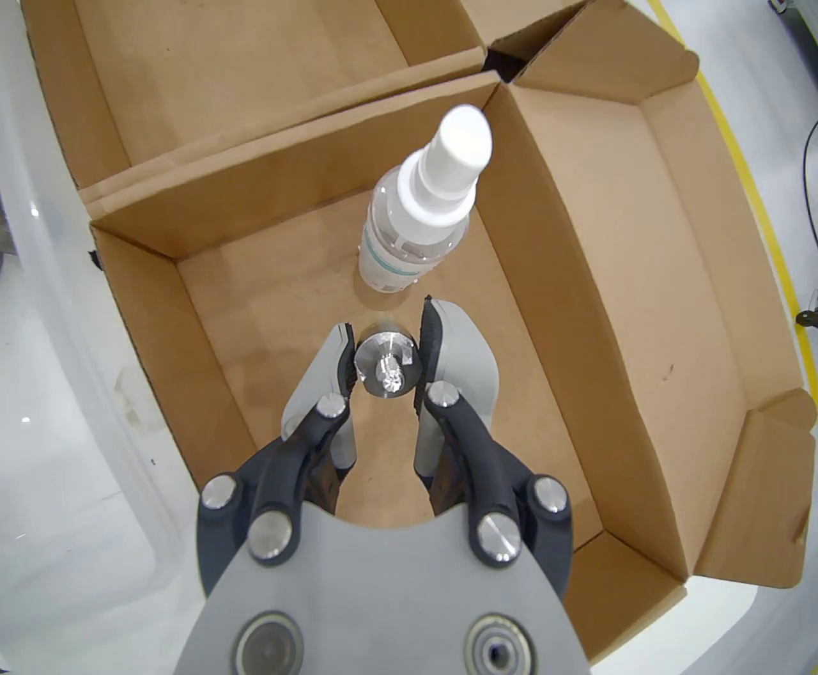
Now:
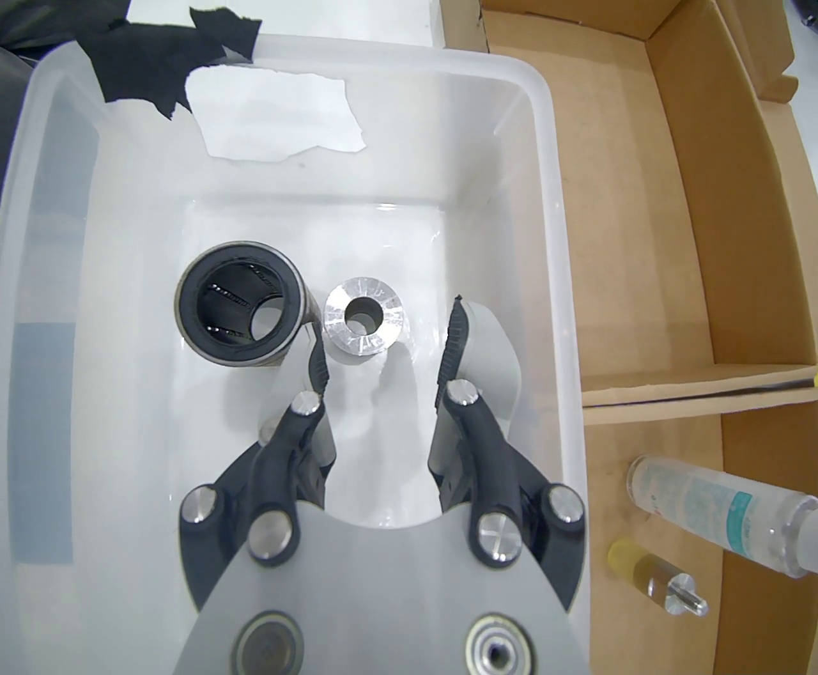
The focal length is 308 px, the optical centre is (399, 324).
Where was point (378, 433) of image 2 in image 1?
[81, 315]
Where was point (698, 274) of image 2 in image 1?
[389, 38]
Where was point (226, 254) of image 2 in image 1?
out of view
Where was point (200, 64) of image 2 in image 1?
out of view
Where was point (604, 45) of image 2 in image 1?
out of view
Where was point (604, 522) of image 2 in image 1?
[351, 318]
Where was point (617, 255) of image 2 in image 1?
[279, 52]
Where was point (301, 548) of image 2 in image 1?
on the gripper
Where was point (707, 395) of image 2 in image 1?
[307, 123]
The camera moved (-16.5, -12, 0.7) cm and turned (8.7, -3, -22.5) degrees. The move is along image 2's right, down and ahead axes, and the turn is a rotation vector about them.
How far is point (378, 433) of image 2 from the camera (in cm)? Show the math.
Same point in image 1: (81, 315)
Lens distortion: too large to triangulate
Depth by eye ≈ 19.1 cm
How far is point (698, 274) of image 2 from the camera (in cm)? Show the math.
Same point in image 1: (389, 38)
Lens distortion: too large to triangulate
Depth by eye ≈ 23.3 cm
